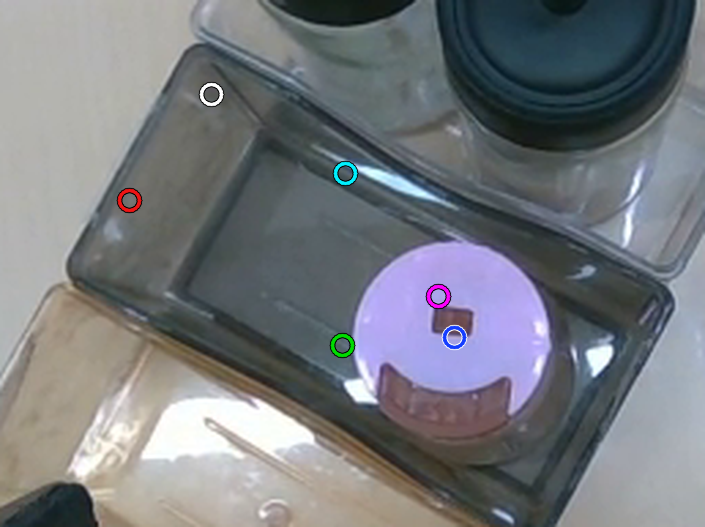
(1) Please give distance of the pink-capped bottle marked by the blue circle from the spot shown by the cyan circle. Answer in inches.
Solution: 5.2 in
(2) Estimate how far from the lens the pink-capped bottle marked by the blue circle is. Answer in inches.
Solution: 9.8 in
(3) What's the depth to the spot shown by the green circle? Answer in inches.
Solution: 14.4 in
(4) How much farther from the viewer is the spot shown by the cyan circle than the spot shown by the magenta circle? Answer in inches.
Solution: 4.7 in
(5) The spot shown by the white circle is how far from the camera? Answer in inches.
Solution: 13.3 in
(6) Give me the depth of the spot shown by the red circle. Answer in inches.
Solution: 12.9 in
